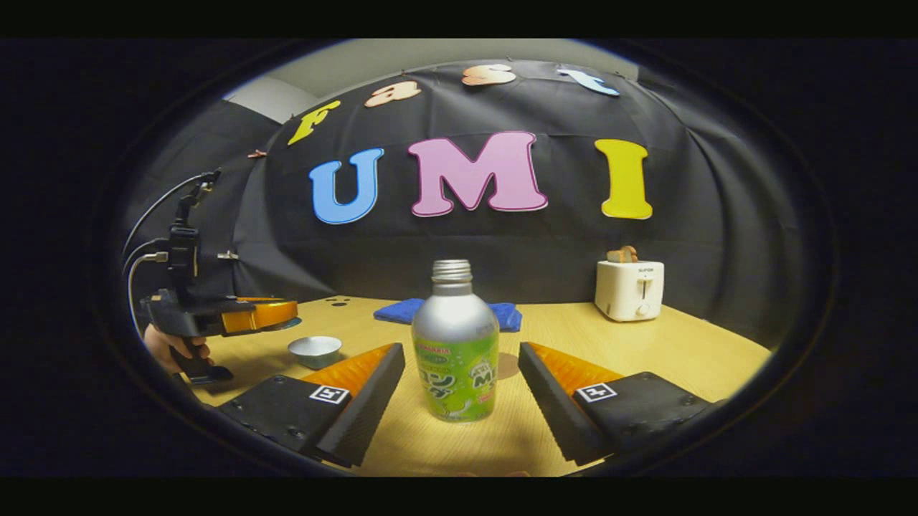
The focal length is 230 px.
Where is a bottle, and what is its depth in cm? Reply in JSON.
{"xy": [454, 325], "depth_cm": 14.6}
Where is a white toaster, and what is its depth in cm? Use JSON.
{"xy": [629, 282], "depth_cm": 37.8}
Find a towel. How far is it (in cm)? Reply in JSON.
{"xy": [396, 312], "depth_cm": 55.3}
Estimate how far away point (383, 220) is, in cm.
65.0
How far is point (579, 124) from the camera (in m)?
0.462
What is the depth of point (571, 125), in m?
0.469
